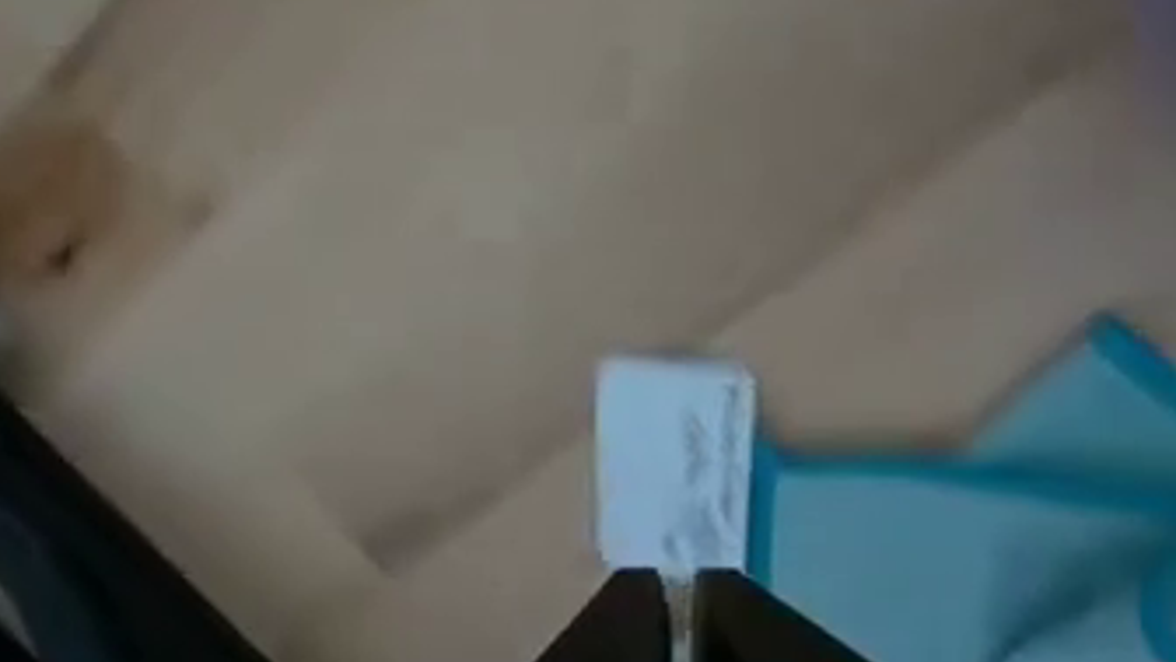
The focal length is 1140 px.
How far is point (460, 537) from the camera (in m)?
0.278
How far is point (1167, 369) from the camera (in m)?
0.237
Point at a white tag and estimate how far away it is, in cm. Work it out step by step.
Pixel: (673, 467)
Endpoints: (596, 467), (750, 467)
Size in the image = 750 - 596 = 154 px
True size ≈ 3.5 cm
Distance = focal length · true size / size in the image = 1140 · 3.5 / 154 = 25.9 cm
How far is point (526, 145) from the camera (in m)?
0.239
